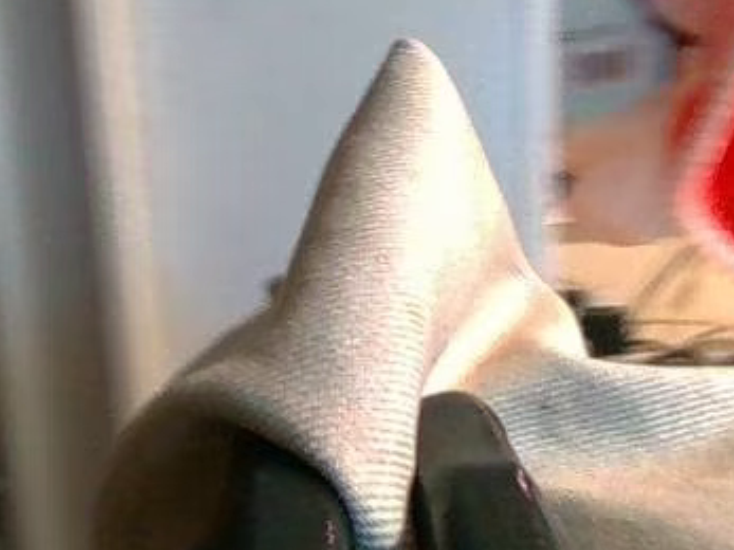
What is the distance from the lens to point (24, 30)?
283 millimetres

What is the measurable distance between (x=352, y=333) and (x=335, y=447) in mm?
14

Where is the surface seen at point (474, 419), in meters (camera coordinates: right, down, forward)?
(0.010, 0.014, 0.081)

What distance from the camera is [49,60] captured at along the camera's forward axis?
0.29 meters

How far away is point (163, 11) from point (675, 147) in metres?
0.21

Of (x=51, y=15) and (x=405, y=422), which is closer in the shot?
(x=405, y=422)

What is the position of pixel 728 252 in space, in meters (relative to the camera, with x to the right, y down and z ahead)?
(0.152, -0.008, 0.379)

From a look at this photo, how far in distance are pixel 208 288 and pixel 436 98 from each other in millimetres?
211

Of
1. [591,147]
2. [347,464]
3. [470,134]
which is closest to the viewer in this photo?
[347,464]

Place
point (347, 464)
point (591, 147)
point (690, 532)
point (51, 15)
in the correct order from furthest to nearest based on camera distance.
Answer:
point (591, 147) → point (51, 15) → point (690, 532) → point (347, 464)

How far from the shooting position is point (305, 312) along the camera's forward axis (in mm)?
81

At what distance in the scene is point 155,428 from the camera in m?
0.08

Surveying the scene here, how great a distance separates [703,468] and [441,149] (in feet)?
0.17

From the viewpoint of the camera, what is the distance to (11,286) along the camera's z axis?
0.29 meters

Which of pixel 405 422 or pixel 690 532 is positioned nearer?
pixel 405 422

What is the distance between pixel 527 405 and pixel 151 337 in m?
0.22

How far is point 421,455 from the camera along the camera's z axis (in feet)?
0.24

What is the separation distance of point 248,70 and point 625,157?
0.555 feet

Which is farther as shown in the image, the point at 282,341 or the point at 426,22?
the point at 426,22

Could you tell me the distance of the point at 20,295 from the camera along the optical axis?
0.953ft

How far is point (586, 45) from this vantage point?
367 mm

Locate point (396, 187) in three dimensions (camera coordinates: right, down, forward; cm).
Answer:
(0.3, -1.0, 10.0)

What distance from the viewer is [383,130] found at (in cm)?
10.8
